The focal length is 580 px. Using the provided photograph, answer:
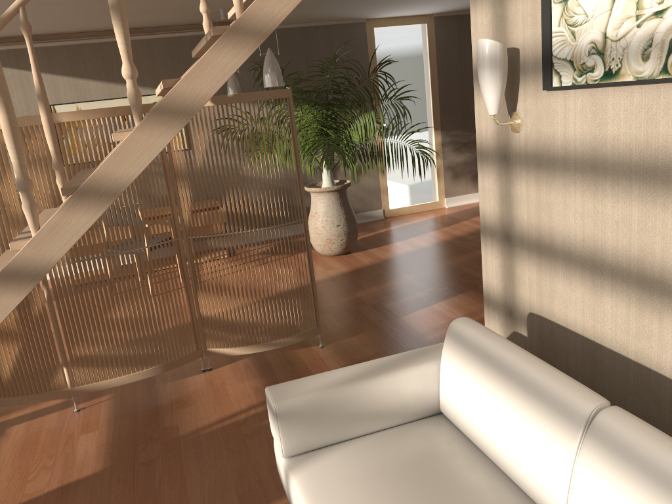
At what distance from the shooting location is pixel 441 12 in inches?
277

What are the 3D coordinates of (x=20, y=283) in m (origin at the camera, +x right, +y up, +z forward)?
(-1.12, -0.11, 2.07)

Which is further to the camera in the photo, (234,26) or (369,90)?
(369,90)

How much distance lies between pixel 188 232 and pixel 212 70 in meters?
1.48

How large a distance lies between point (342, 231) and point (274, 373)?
2.48 meters

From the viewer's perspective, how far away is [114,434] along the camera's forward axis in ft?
9.94

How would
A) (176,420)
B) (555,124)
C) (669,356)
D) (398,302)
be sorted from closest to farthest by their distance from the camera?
(669,356) → (555,124) → (176,420) → (398,302)

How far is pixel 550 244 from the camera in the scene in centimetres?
217

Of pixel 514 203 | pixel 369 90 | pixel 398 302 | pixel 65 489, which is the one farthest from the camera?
pixel 369 90

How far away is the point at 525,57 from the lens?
2113 mm

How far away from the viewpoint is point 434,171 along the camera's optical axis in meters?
7.56

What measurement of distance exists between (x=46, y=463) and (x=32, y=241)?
1.37 metres

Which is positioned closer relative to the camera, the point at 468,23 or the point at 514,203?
the point at 514,203

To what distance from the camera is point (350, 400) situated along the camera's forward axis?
6.76ft

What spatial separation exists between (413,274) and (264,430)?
2498mm

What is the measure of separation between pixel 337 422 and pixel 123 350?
5.83 feet

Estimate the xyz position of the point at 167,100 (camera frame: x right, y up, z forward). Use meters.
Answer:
(-0.61, 0.55, 2.10)

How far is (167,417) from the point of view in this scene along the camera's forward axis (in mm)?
3148

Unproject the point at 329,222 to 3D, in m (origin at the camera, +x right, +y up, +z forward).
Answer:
(-0.06, 0.29, 5.74)

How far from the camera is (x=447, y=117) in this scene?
24.4 feet

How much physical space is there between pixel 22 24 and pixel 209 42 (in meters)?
1.00

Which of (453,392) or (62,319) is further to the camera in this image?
(62,319)

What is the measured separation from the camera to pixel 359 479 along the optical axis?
1.83 m
